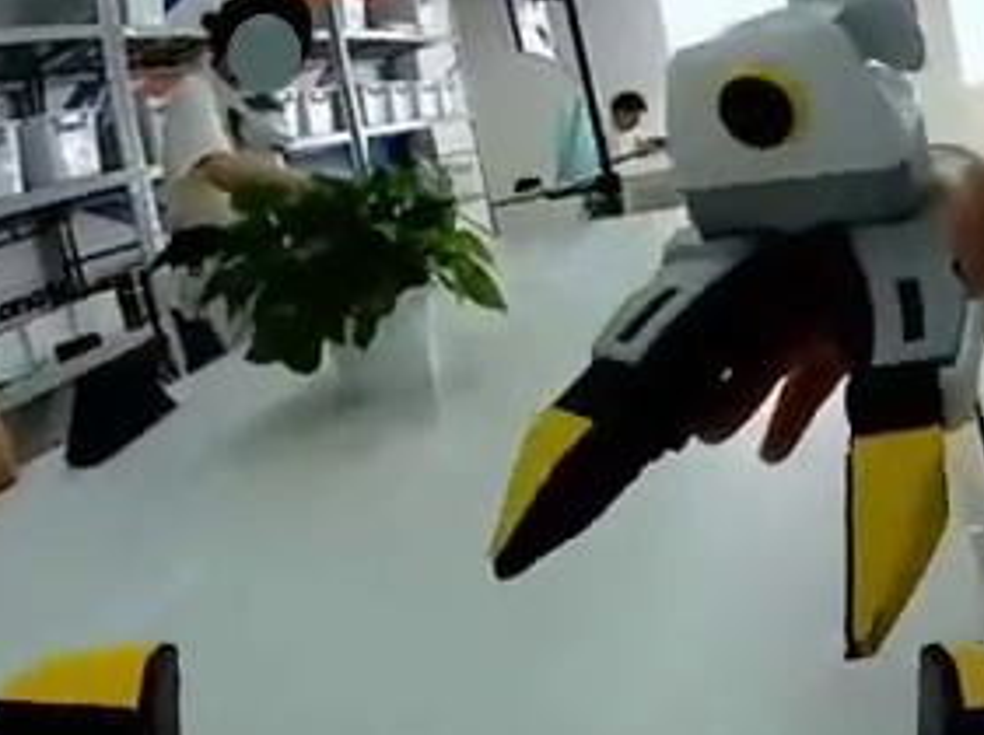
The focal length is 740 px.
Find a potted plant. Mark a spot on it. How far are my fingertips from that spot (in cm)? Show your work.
Where the fingertips would meet: pixel (599, 666), depth ≈ 11.6 cm
Potted plant: pixel (330, 260), depth ≈ 81.9 cm
Forward = object depth − fingertip depth = 81.9 − 11.6 = 70.3 cm
Right of the fingertips ≈ -28.9 cm
Down from the fingertips ≈ -12.6 cm
Straight-line distance = √(forward² + right² + down²) = √(70.3² + (-28.9)² + (-12.6)²) = 77.0 cm
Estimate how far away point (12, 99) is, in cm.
222.2
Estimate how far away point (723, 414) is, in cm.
23.5
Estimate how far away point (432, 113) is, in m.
4.597
